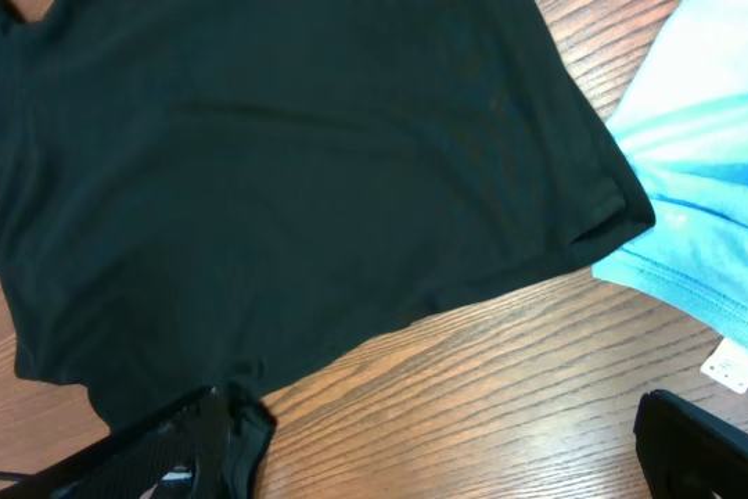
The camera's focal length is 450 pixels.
[request] Compared with the jaws, is the black cloth at (294,172) on the left or the right?
[reply] Left.
[request] Compute the lateral displacement of the white tag from the center of the fingertips. Measure in inches.
[reply] Right: 7.0 inches.
[request] Should you shift left or right to be lined up with the blue cloth at (744,122)?
[reply] Right.
[request] In the end effector's frame, what's the up/down move from the current aim to the blue cloth at (744,122) in inches?
[reply] Up: 1.3 inches.
[request] How much more must the gripper move forward for its fingers to be level with the blue cloth at (744,122) in inches?
[reply] Around 7.1 inches.
[request] Given the gripper's current pointing direction, how far ahead of the fingertips is the black cloth at (294,172) in inches?
[reply] Around 10.8 inches.
